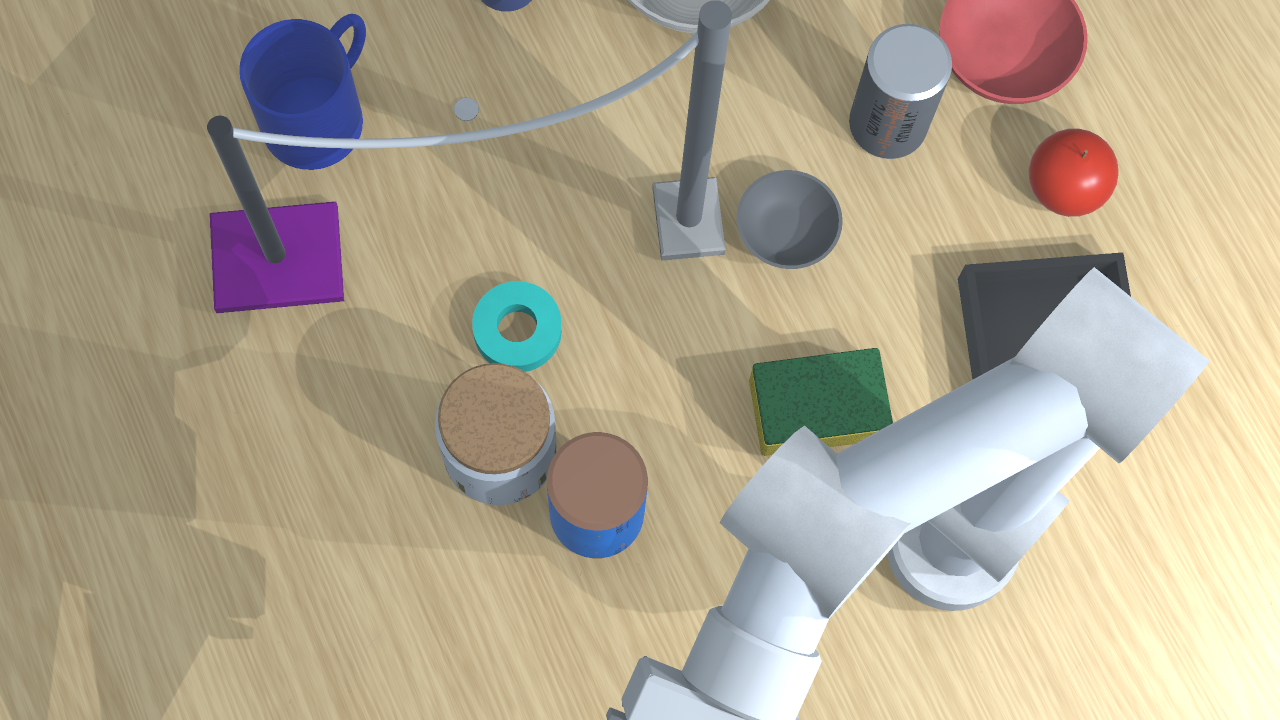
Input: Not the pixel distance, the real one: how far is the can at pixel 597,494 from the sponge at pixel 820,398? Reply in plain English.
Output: My estimate is 0.21 m.
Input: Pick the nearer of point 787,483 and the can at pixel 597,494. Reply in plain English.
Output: Point 787,483 is the nearer one.
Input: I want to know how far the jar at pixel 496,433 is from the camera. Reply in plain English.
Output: 1.44 m, roughly.
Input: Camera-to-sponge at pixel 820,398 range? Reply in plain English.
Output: Estimated at 1.52 m.
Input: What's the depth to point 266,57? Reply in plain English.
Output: Depth: 1.56 m.
